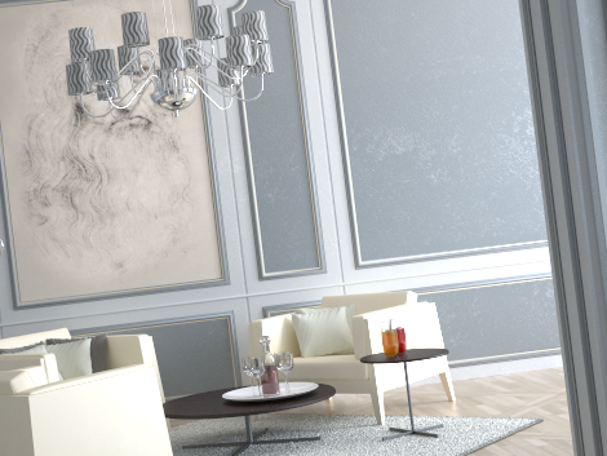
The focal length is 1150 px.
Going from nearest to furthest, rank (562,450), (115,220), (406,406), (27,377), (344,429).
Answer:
(27,377), (562,450), (344,429), (406,406), (115,220)

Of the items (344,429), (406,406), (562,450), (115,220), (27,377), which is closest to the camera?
(27,377)

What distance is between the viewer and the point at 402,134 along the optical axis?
7.01 m

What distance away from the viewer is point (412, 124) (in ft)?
23.0

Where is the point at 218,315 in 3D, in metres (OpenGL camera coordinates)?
(-0.51, -0.52, -6.83)

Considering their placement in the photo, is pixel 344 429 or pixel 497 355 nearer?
pixel 344 429

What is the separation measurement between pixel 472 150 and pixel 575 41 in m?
3.71

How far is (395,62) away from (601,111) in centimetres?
372

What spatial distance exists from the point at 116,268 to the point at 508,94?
8.55ft

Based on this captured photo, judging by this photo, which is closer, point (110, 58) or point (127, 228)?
point (110, 58)

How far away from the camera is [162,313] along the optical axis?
6.80m

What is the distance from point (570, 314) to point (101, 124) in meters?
3.88

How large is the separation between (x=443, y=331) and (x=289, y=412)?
1150mm

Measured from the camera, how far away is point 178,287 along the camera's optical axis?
680 centimetres

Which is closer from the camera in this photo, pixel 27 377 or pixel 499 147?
pixel 27 377

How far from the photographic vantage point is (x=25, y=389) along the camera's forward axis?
4219mm

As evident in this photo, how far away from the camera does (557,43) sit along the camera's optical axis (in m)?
3.40

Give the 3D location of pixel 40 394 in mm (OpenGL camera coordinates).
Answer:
(-964, -612, -4151)

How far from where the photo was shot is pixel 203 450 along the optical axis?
557 centimetres

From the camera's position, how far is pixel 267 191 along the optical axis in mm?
6895

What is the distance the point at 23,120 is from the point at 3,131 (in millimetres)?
136

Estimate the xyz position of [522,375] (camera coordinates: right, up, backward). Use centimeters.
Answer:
(130, -88, -697)

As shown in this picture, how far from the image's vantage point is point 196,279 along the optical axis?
6826mm
